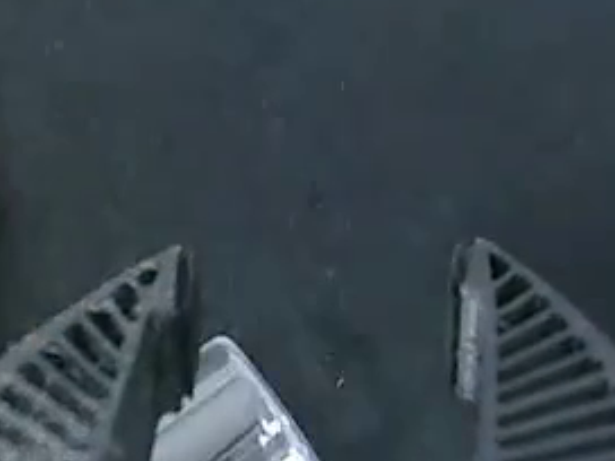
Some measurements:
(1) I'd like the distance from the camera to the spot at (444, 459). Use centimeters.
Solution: It's roughly 22.3 cm from the lens.
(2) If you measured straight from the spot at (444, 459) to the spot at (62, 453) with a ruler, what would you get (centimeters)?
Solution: Estimated: 13.7 cm.
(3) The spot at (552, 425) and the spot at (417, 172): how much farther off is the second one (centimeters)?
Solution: Close to 14.7 cm.
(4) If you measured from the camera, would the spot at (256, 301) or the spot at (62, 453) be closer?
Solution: The spot at (62, 453) sits closer.
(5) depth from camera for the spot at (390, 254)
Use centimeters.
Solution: Its depth is about 24.1 cm.
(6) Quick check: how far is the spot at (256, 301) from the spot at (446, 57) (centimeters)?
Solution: Somewhere around 7.9 cm.
